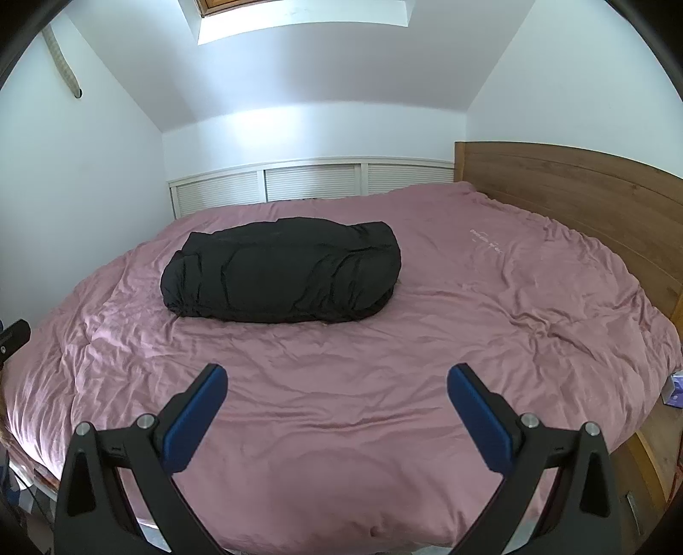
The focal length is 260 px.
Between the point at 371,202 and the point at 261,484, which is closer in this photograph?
the point at 261,484

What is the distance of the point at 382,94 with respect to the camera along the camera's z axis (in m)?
1.459

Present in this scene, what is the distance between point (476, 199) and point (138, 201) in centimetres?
220.6

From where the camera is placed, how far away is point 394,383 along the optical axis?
0.395 m

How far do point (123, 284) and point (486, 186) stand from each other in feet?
5.867

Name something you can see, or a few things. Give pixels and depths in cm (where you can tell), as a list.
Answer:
- white slatted cupboard doors (311, 183): 189.0 cm
- brown wood-grain headboard (576, 192)

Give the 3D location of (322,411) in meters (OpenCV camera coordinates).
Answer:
(-0.023, 0.181, 0.353)

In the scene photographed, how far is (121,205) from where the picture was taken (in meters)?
1.300

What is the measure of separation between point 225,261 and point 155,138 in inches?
77.17

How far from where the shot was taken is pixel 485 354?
42.3cm

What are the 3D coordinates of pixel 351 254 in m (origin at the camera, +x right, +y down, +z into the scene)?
(0.029, -0.070, 0.575)

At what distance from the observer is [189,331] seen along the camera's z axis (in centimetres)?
51.2

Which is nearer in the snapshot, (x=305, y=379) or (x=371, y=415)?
(x=371, y=415)

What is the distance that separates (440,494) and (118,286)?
0.999 meters

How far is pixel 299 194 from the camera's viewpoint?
193.5cm

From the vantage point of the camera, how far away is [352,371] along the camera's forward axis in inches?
16.69

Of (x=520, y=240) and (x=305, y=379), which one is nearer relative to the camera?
(x=305, y=379)

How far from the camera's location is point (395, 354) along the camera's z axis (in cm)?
45.4
